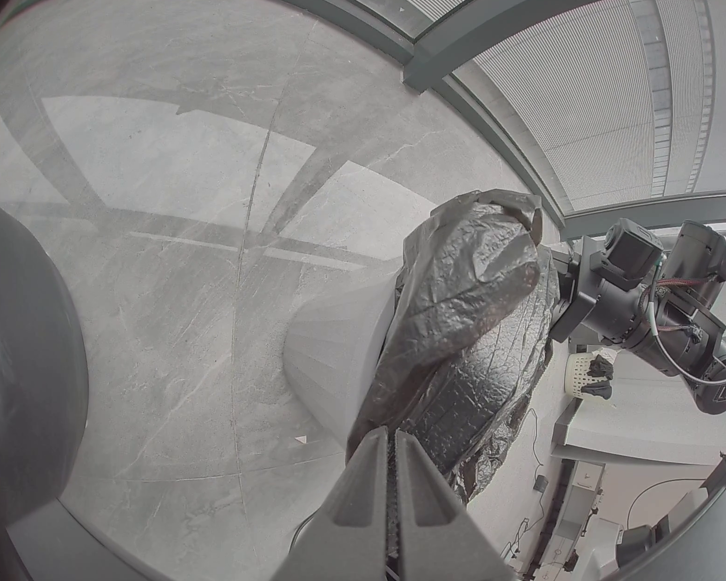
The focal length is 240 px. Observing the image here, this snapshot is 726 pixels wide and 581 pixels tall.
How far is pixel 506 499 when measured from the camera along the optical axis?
739 mm

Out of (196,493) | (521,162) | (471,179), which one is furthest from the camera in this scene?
(521,162)

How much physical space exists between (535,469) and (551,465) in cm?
49.7

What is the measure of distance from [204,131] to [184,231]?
0.152m

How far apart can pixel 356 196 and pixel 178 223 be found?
10.99 inches

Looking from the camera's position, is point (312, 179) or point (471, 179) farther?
point (471, 179)

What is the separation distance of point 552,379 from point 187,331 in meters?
1.554

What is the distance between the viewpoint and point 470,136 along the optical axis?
68.4cm

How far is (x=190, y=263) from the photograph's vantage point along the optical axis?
266 mm

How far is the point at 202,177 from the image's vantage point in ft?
0.907

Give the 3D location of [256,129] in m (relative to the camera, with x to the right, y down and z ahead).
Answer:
(-0.166, -0.247, 0.319)

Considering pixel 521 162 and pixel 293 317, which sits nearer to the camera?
pixel 293 317

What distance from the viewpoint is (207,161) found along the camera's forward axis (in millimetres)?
280

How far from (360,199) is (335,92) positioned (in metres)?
0.238

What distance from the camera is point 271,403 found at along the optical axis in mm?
303

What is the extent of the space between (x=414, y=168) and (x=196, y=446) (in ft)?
2.079

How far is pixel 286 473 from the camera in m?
0.296

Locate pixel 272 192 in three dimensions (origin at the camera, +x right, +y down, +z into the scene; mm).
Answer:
(-133, -143, 330)

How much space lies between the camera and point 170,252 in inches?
9.94

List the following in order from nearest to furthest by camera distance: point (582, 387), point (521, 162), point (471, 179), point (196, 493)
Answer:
point (196, 493)
point (471, 179)
point (521, 162)
point (582, 387)

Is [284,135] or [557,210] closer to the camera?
[284,135]

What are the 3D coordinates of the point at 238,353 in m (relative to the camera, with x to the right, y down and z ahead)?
(-0.163, 0.078, 0.289)

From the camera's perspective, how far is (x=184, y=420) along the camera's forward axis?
238 millimetres
